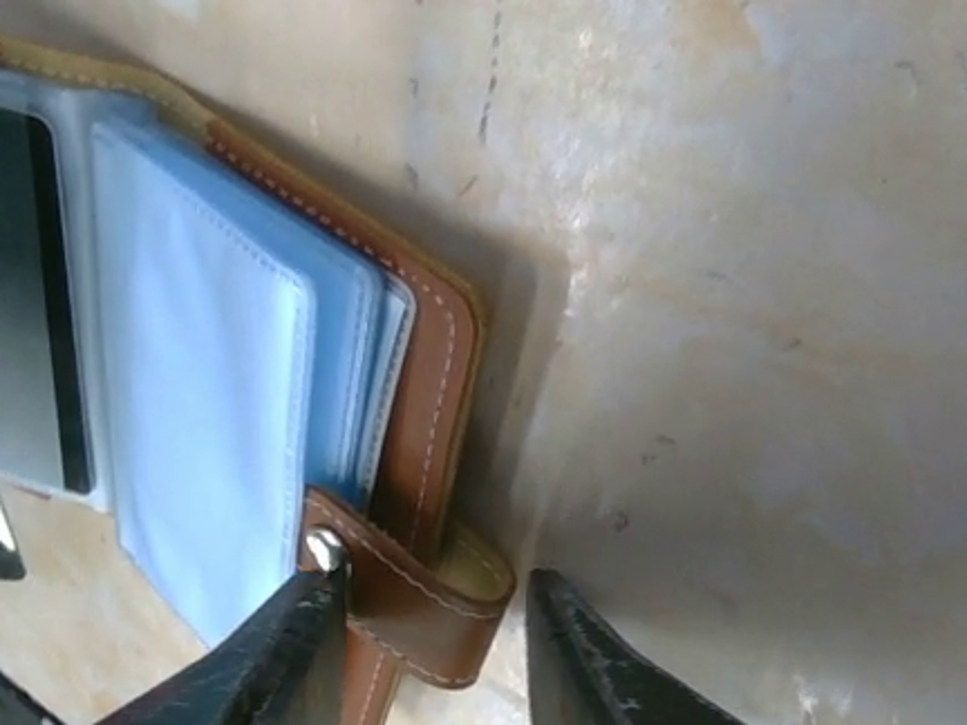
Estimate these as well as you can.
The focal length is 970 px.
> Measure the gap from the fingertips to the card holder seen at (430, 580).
Approximately 0.007 m.
